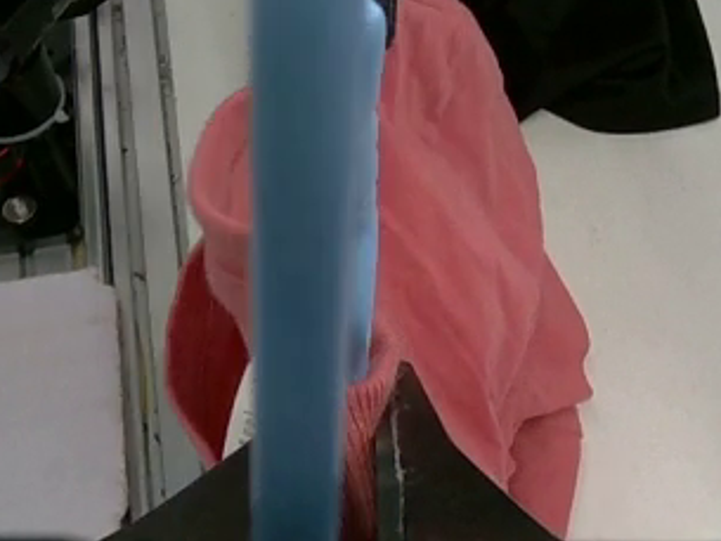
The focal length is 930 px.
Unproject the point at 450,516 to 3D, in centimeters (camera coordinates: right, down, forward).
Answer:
(0.8, 2.3, 8.5)

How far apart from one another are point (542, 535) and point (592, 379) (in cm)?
45.0

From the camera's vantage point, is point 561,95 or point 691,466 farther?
point 561,95

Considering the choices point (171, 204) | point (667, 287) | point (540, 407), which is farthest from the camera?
point (171, 204)

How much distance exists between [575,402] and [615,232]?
125 mm

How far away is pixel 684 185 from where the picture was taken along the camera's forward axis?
58.4 centimetres

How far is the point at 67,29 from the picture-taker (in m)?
0.64

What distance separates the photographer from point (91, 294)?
0.55 meters

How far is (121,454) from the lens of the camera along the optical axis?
1.631ft

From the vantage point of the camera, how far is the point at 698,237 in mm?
564

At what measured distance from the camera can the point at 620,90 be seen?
0.59 metres

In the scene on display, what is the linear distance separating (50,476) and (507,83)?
0.36 meters

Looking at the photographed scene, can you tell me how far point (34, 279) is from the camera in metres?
0.55

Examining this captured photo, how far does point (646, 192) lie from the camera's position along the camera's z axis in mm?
581

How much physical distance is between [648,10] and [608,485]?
32.1 cm

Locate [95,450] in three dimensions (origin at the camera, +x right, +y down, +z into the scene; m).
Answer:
(-0.141, 0.096, 0.499)

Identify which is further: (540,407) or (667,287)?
(667,287)
